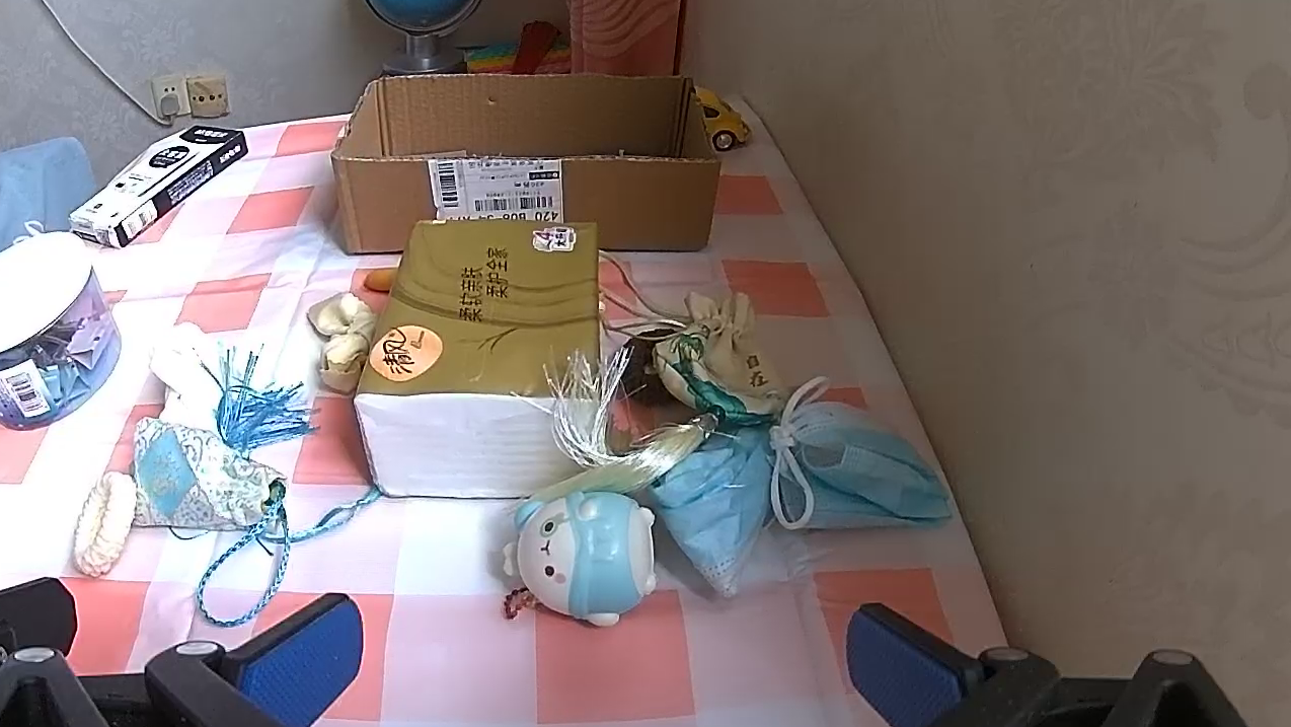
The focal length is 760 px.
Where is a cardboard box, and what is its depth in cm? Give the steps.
Location: (489, 309)
Edge pixels: (370, 355), (567, 361)
Apparent size = sqrt((567 - 370)^2 + (361 - 355)^2) = 197 px
True size ≈ 7.9 cm
Depth = focal length * true size / apparent size = 760 * 7.9 / 197 = 30.5 cm
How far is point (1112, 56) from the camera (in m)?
0.203
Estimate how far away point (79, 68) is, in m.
1.137
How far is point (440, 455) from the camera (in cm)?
29.8
